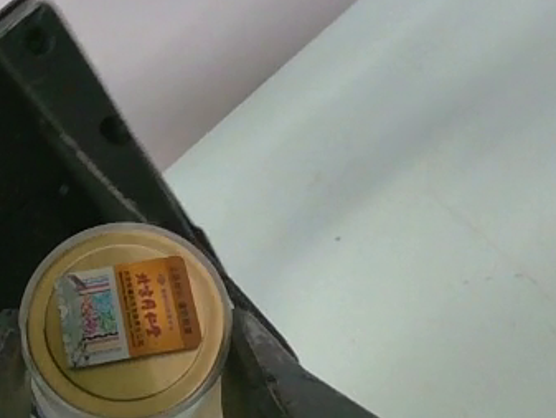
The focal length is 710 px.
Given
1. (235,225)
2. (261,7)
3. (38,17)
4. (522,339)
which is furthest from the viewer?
(261,7)

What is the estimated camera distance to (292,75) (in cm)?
76.5

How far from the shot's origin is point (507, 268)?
0.52 metres

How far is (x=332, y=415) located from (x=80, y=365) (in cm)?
5.4

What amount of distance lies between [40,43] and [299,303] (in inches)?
17.08

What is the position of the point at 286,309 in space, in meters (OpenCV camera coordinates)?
(0.004, 0.084, 0.602)

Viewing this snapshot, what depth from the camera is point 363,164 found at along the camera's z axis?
0.64 meters

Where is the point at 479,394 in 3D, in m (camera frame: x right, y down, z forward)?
(0.124, 0.118, 0.480)

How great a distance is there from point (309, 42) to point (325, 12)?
3.6 cm

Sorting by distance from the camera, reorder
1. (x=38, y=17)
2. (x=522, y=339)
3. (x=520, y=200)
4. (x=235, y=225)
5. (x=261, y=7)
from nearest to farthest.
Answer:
(x=38, y=17) < (x=522, y=339) < (x=520, y=200) < (x=235, y=225) < (x=261, y=7)

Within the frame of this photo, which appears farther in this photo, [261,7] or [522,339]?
[261,7]

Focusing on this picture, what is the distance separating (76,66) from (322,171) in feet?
1.57

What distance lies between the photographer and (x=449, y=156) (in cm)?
59.6

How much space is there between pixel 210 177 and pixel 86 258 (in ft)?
2.05

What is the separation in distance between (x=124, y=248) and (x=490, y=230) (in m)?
0.44

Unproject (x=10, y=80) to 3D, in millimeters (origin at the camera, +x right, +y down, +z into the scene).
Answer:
(-77, -38, 197)

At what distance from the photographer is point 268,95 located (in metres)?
0.77

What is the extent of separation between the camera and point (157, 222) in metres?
0.20

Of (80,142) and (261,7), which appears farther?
(261,7)

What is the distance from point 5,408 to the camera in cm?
8.5

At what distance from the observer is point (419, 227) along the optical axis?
1.886ft

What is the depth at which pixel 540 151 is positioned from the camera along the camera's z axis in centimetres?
55.5
